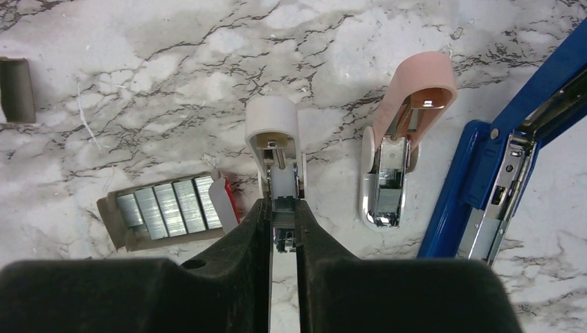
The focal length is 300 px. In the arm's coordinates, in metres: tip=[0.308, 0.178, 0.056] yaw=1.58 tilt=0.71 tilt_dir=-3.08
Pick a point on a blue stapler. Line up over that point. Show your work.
Blue stapler: at (500, 145)
Where the gripper would land: (288, 195)
Offset right in the picture ≈ 0.112 m
Offset up in the picture ≈ 0.028 m
Picture right, in the arm's axes = (cos(yaw), sin(yaw)) = (cos(1.58), sin(1.58)) = (-0.009, 1.000)
Picture up, in the arm's axes = (-sin(yaw), cos(yaw)) = (-1.000, -0.009)
Move = offset right × picture right + offset up × picture up = 0.112 × (-0.009, 1.000) + 0.028 × (-1.000, -0.009) = (-0.029, 0.112) m
Target = tip + move = (0.308, 0.178) + (-0.029, 0.112) = (0.279, 0.290) m
Distance to move = √((-0.029)² + 0.112²) = 0.116 m
Lined up before moving (within 0.02 m)? 0.116 ≥ 0.02, so no
